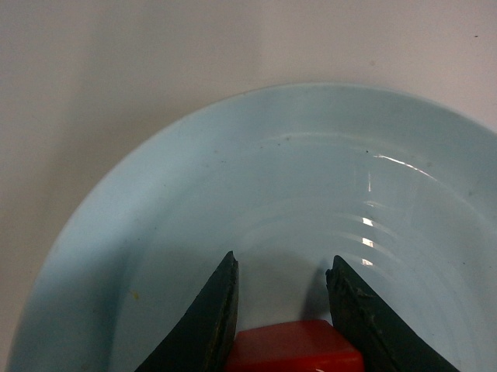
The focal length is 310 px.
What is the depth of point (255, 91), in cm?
10.5
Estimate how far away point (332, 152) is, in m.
0.114
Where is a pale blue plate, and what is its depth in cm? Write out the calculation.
Pixel: (292, 176)
Opposite edges: (253, 92), (253, 326)
Apparent size = 326 − 92 = 234 px
Actual size ≈ 7.8 cm
Distance = focal length × actual size / apparent size = 310 × 7.8 / 234 = 10.3 cm
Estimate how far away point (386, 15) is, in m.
0.138
